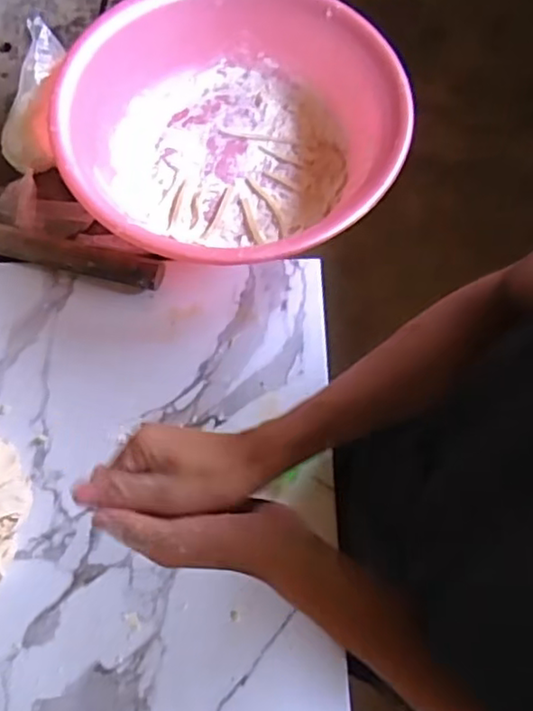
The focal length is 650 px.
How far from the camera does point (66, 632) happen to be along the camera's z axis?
0.652m

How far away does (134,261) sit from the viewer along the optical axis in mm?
749

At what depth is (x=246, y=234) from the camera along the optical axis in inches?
32.42

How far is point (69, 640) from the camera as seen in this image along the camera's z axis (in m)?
0.650

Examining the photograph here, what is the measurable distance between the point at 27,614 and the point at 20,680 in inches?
2.20

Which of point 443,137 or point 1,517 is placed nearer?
point 1,517

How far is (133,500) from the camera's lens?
17.13 inches

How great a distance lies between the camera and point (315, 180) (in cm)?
83.8

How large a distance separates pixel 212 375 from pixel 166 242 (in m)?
0.159

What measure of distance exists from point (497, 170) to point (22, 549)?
5.924 ft

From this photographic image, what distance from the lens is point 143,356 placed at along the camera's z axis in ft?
2.461

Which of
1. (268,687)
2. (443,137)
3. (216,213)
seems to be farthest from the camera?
(443,137)

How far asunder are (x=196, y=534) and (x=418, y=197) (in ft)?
5.572

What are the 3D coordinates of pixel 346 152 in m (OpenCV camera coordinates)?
(0.107, -0.271, 0.853)

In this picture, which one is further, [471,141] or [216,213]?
[471,141]

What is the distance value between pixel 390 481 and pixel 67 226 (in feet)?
1.727

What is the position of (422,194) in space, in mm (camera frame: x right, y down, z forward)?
(476, -491, 1953)

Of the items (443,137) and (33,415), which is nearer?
(33,415)

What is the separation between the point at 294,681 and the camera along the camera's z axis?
64.3 cm

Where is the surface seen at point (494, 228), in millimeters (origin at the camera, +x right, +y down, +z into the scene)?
(704, -392, 1984)

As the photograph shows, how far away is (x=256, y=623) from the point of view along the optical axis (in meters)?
0.658

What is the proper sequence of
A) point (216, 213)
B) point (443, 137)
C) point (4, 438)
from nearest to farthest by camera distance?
point (4, 438) → point (216, 213) → point (443, 137)

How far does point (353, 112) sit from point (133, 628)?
0.679 m
